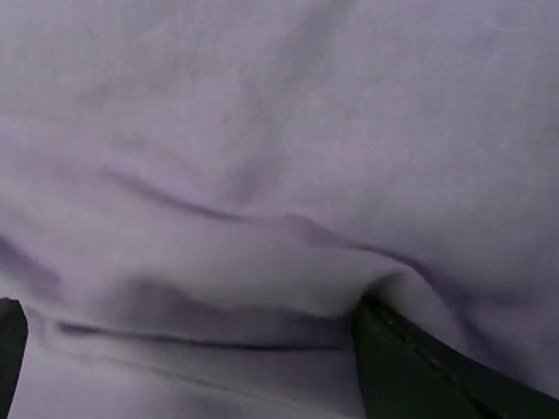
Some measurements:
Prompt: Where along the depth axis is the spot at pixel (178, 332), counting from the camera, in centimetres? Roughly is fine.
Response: 18 cm

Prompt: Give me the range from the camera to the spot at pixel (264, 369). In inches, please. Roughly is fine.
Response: 7 in

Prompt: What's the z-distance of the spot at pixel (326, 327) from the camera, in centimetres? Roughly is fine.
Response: 16 cm

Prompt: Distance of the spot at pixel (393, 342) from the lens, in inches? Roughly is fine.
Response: 5 in

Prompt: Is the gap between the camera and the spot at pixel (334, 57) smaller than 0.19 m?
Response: Yes

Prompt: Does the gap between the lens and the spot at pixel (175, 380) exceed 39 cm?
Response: No

